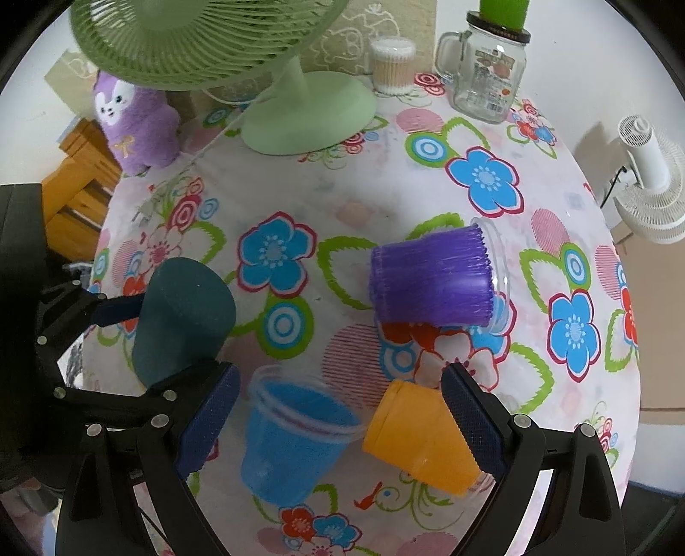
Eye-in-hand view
The floral tablecloth at column 364, row 193 lies at a distance from the purple cup at column 430, row 278 of about 0.127 m.
The straight-line distance between the blue cup at column 291, row 444 and the orange cup at column 421, row 441 is 0.070 m.
The camera sees the orange cup at column 421, row 441 at a depth of 0.122 m.
The range from the camera to the purple cup at column 430, row 278 is 0.144 m.
The estimated depth of the floral tablecloth at column 364, row 193 from the camera is 0.233 m.
The distance between the lens and pixel column 399, row 411 is 0.133 m.
Between the blue cup at column 291, row 444 and the green desk fan at column 306, row 115, the one more in the foreground is the blue cup.
